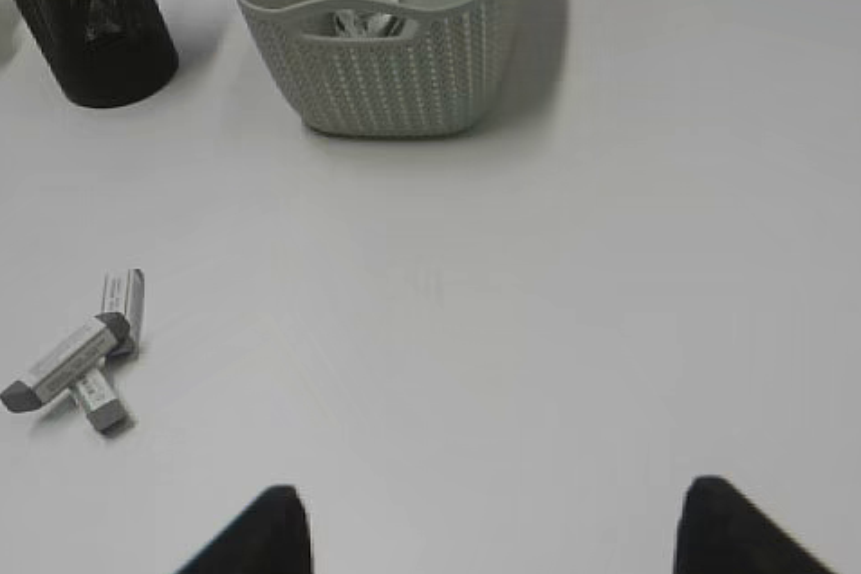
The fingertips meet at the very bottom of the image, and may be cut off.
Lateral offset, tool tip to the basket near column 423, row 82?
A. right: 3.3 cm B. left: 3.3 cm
B
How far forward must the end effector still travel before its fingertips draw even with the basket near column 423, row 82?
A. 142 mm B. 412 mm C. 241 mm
B
